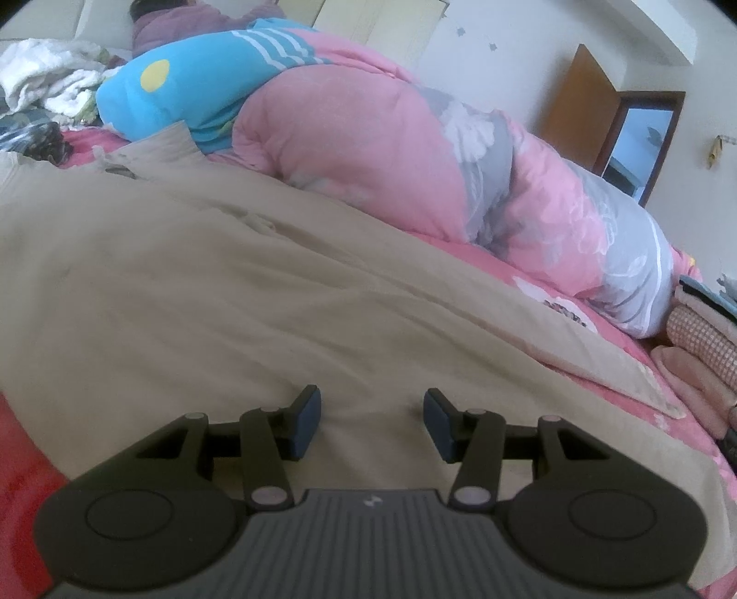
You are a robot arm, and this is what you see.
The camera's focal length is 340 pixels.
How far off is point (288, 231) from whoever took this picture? From the viewpoint of this photo, point (288, 231) is 27.5 cm away.
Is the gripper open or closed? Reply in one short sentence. The gripper is open, with a gap between its two fingers.
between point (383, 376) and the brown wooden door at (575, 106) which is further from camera In terms of distance to the camera, between point (383, 376) and the brown wooden door at (575, 106) the larger belongs to the brown wooden door at (575, 106).
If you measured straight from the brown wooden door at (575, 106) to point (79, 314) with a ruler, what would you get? As the crow flies, the brown wooden door at (575, 106) to point (79, 314) is 277.7 cm.
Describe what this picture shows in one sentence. A black two-fingered gripper faces a beige garment spread out on a red and pink patterned bed, with bunched-up colorful bedding behind it and a stack of folded fabrics to the right.
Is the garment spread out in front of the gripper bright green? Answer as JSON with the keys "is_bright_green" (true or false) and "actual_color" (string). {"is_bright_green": false, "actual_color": "beige"}
